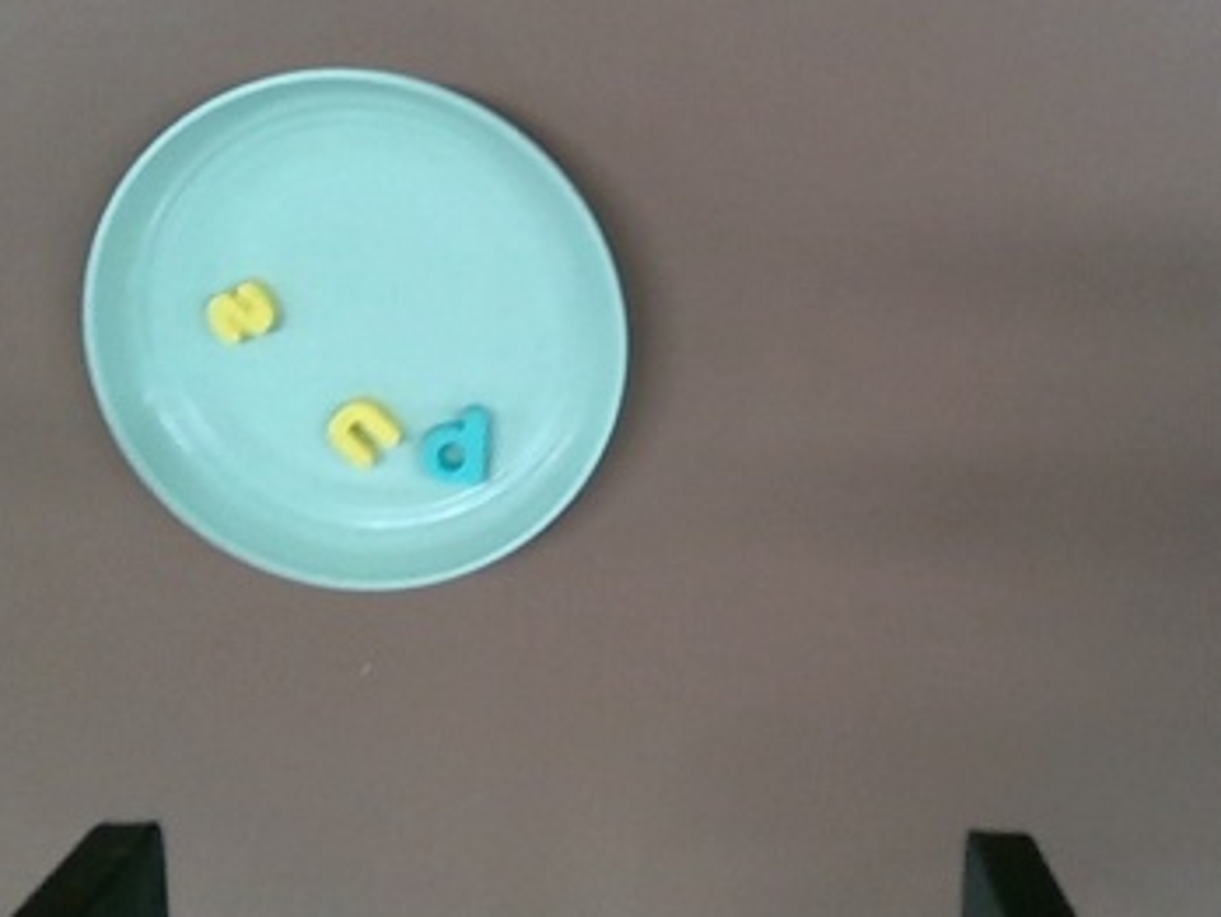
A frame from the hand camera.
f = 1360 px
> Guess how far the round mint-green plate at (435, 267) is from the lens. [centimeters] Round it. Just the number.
51
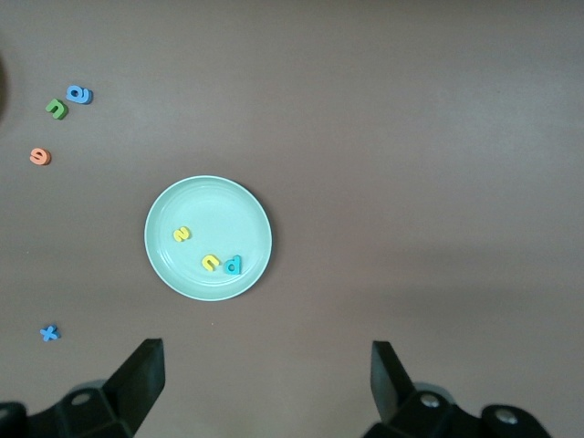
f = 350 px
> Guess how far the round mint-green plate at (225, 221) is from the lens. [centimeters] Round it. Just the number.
56
